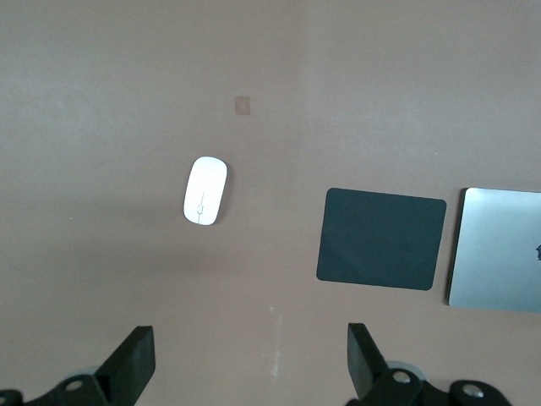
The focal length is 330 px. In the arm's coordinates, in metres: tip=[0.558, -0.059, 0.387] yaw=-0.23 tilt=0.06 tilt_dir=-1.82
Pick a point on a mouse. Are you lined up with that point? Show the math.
Mouse: pixel (207, 178)
Going straight down, the gripper lands at: (267, 208)
Error right in the image: about -0.096 m
Error up in the image: about 0.055 m
Image right, in the arm's axes = (cos(yaw), sin(yaw)) = (cos(-0.23), sin(-0.23)) = (0.974, -0.228)
Image up, in the arm's axes = (-sin(yaw), cos(yaw)) = (0.228, 0.974)
Move = error right * image right + error up * image up = -0.096 * (0.974, -0.228) + 0.055 * (0.228, 0.974) = (-0.081, 0.075) m
Target = tip + move = (0.558, -0.059) + (-0.081, 0.075) = (0.477, 0.016) m
Length of the move = sqrt((-0.081)^2 + 0.075^2) = 0.110 m
Lined up (within 0.02 m)? 0.110 >= 0.02, so no
